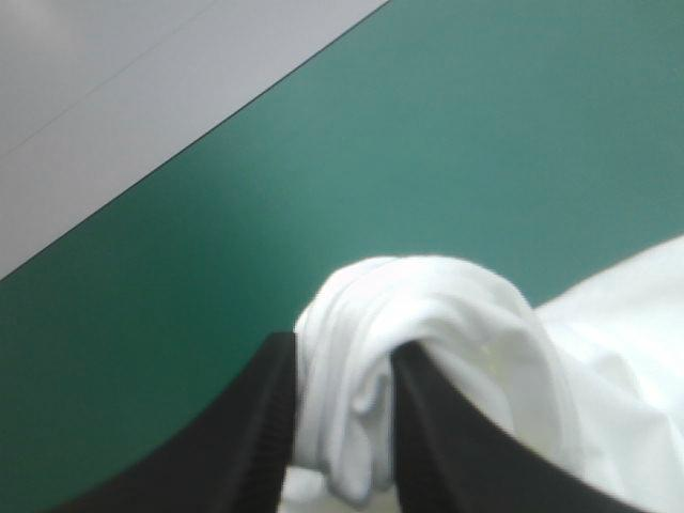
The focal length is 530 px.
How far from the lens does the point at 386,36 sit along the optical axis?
36.8 centimetres

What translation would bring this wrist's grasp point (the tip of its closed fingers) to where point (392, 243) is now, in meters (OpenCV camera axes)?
(0.028, -0.025, 0.164)

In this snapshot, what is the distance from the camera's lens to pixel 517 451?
0.073 metres

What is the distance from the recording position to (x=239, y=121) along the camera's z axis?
378mm

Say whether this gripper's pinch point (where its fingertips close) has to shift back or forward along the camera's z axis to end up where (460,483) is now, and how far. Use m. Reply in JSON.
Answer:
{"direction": "back", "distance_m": 0.056}

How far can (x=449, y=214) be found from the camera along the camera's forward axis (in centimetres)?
28.1

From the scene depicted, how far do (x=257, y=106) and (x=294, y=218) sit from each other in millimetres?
108

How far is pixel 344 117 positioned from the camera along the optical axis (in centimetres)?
34.4

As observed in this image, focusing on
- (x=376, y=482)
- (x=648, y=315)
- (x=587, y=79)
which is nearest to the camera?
(x=376, y=482)

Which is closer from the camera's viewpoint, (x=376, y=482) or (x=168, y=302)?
(x=376, y=482)

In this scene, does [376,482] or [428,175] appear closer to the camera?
[376,482]

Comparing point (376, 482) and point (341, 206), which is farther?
point (341, 206)

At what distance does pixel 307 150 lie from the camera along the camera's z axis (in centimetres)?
34.1

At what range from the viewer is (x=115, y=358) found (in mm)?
307

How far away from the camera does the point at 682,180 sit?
0.815 feet

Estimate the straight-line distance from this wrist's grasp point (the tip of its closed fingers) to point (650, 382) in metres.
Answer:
0.128

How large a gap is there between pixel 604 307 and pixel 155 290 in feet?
0.804

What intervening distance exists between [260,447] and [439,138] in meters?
0.257

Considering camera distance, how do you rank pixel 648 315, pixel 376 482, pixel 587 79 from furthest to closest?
pixel 587 79
pixel 648 315
pixel 376 482

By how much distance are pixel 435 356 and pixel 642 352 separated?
0.126m

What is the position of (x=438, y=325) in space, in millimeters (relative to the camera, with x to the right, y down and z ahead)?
(21, 20, 109)

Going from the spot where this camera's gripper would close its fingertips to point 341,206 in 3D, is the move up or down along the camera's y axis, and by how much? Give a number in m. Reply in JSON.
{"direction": "up", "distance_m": 0.045}

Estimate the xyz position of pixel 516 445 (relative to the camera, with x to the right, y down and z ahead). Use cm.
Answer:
(2.5, 3.0, 7.5)

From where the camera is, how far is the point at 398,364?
0.100 m

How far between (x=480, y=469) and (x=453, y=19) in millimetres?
338

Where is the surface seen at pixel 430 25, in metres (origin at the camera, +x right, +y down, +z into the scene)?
(0.062, -0.139, 0.359)

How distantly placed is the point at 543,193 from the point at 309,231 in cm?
12.8
